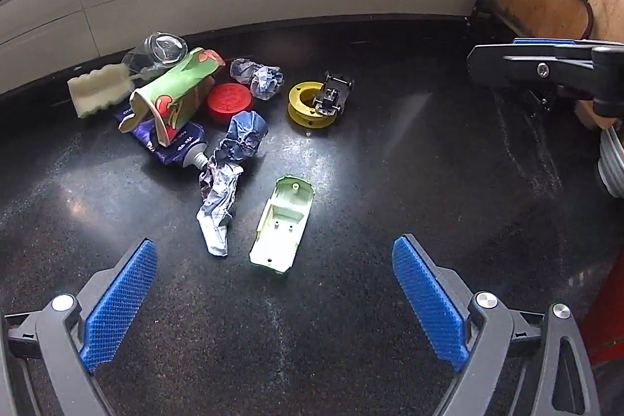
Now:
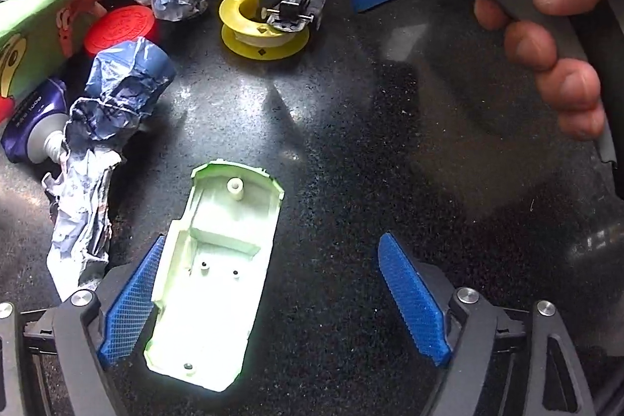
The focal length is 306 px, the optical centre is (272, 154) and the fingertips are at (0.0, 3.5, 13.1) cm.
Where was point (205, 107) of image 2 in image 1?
[280, 151]
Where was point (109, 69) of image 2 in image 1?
[241, 126]
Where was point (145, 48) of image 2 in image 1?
[256, 117]
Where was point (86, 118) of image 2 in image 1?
[228, 148]
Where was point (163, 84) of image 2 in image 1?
[263, 136]
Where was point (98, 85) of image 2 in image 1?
[235, 133]
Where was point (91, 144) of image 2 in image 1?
[228, 161]
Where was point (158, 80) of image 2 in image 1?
[262, 134]
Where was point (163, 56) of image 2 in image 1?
[264, 122]
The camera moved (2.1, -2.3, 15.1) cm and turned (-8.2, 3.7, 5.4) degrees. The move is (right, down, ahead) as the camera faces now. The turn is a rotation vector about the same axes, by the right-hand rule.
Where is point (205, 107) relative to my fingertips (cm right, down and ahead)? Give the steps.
Same point in image 1: (280, 151)
Lens distortion: small
With the camera's turn undone = (280, 151) rotated by (8.2, -3.7, -5.4) degrees = (258, 107)
Shift in x = 258 - 205 = 53 px
Pixels from centre = 258 - 272 = -14 px
Depth = (focal length * move right - pixels from centre * move ahead) / shift = (306 * 2.1 - (-14) * 15.1) / 53 = (642.6 - (-211.4)) / 53 = 854 / 53 = 16.1 cm
Right of the camera = (x - centre x) * depth / focal length = (205 - 272) * 16.1 / 306 = -3.5 cm
Down from the camera = (y - centre y) * depth / focal length = (107 - 154) * 16.1 / 306 = -2.5 cm
Offset = (right, down, depth) - fingertips = (-3.5, -2.5, 16.1) - (0.0, 3.5, 13.1) = (-3.5, -6.0, 3.0) cm
Would closing now pinch that exact spot? no
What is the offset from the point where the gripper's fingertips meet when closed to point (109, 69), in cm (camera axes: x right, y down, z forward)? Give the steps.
Same point in image 1: (241, 126)
Lens distortion: too large to triangulate
Estimated depth: about 11.5 cm
Right of the camera: about -7.0 cm
Down from the camera: about -3.7 cm
Offset = (right, down, depth) - fingertips = (-7.0, -3.7, 11.5) - (0.0, 3.5, 13.1) = (-7.0, -7.2, -1.6) cm
Would closing now pinch that exact spot? no
